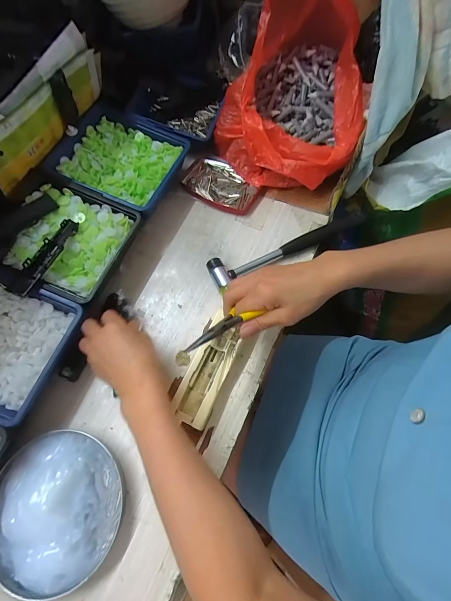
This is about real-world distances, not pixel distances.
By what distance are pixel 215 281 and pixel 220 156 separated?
0.224 m

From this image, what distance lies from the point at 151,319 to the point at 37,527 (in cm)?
24.4

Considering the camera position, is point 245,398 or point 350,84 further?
point 350,84

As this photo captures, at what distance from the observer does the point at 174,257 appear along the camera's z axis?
444 mm

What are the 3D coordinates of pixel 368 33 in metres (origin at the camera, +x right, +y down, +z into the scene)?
(0.228, -0.425, 0.479)

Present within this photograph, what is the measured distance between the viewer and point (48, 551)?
296mm

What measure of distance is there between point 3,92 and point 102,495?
459mm

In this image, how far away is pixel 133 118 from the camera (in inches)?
18.55

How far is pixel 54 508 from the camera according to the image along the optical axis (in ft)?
1.009

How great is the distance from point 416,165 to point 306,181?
0.154 meters

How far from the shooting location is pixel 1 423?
1.025 ft

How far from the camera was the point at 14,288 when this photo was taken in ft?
1.211

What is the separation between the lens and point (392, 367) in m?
0.376

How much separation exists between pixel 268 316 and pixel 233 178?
0.926ft

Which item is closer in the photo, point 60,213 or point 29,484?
point 29,484

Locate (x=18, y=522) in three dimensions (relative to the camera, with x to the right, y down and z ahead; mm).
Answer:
(-209, 225, 305)

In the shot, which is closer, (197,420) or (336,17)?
(197,420)

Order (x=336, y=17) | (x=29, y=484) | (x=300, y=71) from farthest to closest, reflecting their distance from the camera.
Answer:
(x=300, y=71)
(x=336, y=17)
(x=29, y=484)

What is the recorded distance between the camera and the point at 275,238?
44.6 centimetres

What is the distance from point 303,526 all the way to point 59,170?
57.1 cm

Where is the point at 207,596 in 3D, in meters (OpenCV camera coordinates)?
(-0.012, 0.209, 0.212)

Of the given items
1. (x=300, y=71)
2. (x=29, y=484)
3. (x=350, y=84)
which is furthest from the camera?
(x=300, y=71)

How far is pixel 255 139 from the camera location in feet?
1.372
